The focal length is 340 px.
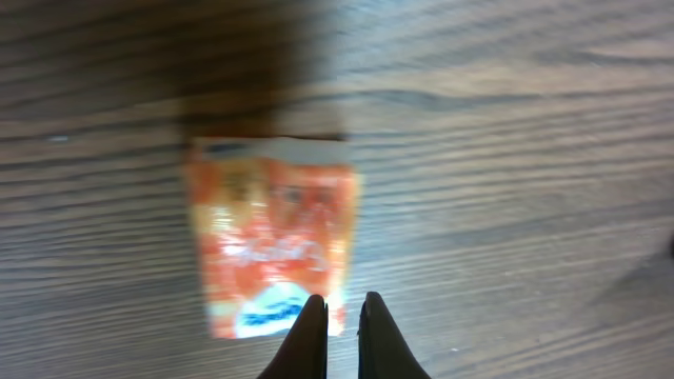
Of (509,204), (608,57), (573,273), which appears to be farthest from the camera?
(573,273)

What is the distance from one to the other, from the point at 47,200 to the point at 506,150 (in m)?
0.171

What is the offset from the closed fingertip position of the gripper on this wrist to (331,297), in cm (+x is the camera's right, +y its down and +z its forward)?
(-0.2, 1.4, 5.8)

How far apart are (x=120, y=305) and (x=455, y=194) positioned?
0.152 metres

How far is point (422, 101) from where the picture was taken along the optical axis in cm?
12.0

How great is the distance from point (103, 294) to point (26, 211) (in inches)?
1.78

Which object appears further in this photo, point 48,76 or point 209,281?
point 209,281

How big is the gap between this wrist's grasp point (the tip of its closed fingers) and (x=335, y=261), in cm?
4.8

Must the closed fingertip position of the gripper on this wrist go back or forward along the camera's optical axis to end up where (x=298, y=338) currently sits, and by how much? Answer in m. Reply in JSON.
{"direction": "back", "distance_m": 0.027}

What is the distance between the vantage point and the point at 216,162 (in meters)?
0.119

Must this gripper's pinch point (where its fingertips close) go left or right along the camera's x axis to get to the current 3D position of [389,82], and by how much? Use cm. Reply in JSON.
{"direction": "right", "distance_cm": 1.8}

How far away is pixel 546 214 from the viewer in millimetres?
154

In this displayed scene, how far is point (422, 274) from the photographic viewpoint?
16.3 centimetres

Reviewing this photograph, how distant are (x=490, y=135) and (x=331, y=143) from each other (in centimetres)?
6.1

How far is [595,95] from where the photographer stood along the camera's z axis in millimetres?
127

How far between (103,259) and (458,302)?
0.165m

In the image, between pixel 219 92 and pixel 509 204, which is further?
pixel 509 204

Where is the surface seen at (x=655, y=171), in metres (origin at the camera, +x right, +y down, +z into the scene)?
(0.141, -0.008, 0.150)

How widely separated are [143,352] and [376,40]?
0.175 meters

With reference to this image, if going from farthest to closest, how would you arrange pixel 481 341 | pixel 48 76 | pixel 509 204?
pixel 481 341, pixel 509 204, pixel 48 76

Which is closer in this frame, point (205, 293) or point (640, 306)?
point (205, 293)

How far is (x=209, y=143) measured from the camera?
0.117m

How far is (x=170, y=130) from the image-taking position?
4.45 inches

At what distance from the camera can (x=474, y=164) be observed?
0.136m

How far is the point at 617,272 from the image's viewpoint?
0.183 metres

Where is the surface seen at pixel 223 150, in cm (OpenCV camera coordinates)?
(-3.9, -1.4, 11.8)

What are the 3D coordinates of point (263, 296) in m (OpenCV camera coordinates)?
(-0.031, 0.044, 0.143)
